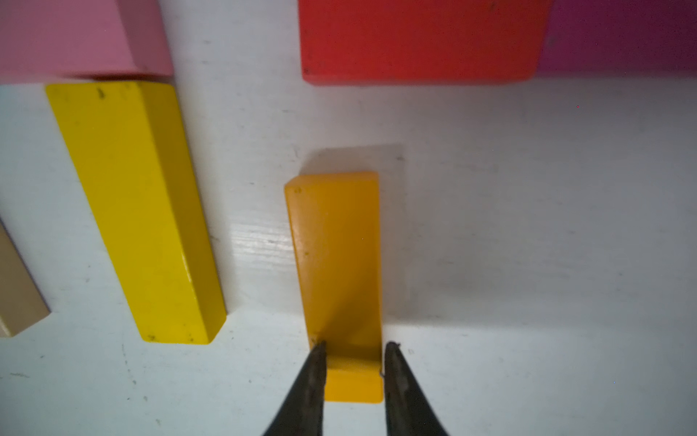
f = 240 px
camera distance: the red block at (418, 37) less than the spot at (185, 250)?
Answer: Yes
